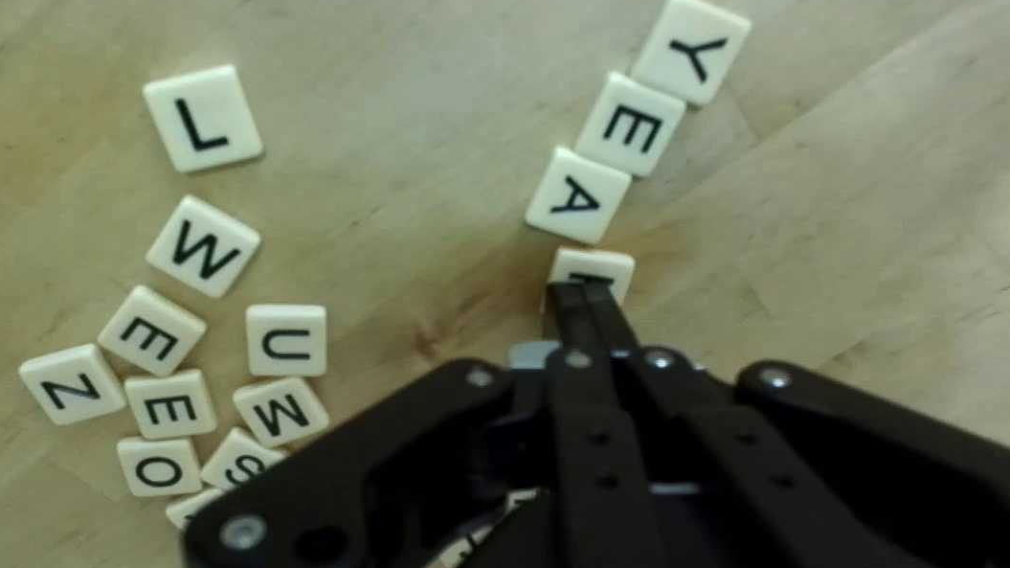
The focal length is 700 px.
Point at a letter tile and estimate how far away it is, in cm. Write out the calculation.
Location: (204, 247)
Edges: (165, 225), (242, 270)
Apparent size = √((242 − 165)² + (270 − 225)²) = 89 px
Physical size ≈ 1.9 cm
Distance from the camera = focal length × physical size / apparent size = 700 × 1.9 / 89 = 14.9 cm
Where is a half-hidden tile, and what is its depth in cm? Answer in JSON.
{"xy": [594, 264], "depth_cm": 17.0}
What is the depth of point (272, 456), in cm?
18.7
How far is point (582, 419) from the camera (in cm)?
10.2
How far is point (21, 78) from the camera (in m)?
0.140
